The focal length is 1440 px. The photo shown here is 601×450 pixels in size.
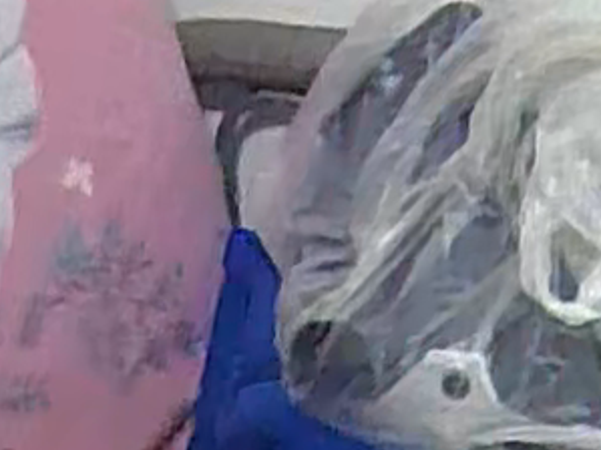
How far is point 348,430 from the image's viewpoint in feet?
2.530

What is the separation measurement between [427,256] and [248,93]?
1.066ft

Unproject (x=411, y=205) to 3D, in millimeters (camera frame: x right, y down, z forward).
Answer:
(60, -10, 775)

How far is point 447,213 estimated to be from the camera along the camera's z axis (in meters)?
0.778

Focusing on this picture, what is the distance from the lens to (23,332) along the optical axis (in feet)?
2.699

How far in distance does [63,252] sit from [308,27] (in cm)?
26.0

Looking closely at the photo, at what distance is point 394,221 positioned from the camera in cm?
77.3

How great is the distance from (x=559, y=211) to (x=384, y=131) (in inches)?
4.59

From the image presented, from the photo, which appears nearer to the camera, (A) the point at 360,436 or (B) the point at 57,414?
(A) the point at 360,436

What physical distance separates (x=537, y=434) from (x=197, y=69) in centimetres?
46.9

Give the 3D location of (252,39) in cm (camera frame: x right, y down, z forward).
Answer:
(-3.4, -13.3, 104.9)

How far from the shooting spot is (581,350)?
716 millimetres

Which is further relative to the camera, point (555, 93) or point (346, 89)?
point (346, 89)

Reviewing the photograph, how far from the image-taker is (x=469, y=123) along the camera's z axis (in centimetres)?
76.5

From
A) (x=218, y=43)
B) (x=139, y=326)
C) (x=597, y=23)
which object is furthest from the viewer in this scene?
(x=218, y=43)

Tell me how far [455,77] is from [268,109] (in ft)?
1.007

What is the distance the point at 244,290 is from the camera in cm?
100.2

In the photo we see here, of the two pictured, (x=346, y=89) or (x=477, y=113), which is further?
(x=346, y=89)

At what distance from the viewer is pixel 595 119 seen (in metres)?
0.741

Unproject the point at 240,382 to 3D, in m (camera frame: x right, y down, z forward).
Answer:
(-0.036, 0.093, 0.848)

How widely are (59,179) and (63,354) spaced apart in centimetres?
10.4

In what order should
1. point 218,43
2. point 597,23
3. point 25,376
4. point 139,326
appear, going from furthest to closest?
1. point 218,43
2. point 139,326
3. point 25,376
4. point 597,23

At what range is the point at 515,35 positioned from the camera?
741 millimetres
